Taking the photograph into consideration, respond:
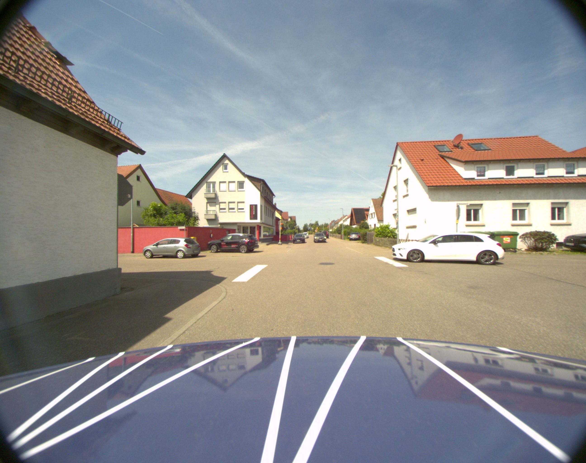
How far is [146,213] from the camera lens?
22763 millimetres

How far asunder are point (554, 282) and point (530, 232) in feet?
34.9

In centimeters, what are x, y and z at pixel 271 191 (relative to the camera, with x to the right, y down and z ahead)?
(-411, -755, 3698)

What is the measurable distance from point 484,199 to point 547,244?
3.99 metres

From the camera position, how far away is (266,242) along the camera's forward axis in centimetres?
2946

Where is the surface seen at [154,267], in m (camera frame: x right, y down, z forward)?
(-7.40, 1.77, 10.86)

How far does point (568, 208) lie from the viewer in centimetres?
1357

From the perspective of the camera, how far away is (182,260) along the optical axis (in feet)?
46.1

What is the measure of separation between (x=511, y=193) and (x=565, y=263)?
231 inches

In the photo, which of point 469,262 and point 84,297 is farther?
point 469,262

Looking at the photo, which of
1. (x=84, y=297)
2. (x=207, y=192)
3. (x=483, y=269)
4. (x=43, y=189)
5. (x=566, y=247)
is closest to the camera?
(x=43, y=189)

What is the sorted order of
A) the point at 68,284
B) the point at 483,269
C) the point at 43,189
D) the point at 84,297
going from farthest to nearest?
the point at 483,269 > the point at 84,297 > the point at 68,284 > the point at 43,189

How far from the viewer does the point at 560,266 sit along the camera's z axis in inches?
361

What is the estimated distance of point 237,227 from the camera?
27.5 metres

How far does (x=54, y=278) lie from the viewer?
12.7 ft

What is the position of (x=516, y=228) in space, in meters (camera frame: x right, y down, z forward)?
(14.96, -0.34, 13.83)

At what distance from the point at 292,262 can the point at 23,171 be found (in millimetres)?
9697

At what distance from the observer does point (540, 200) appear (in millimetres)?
13725

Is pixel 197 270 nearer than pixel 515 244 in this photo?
Yes

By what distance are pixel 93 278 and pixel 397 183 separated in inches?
847

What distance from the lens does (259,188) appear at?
98.0 feet

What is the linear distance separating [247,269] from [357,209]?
206 ft
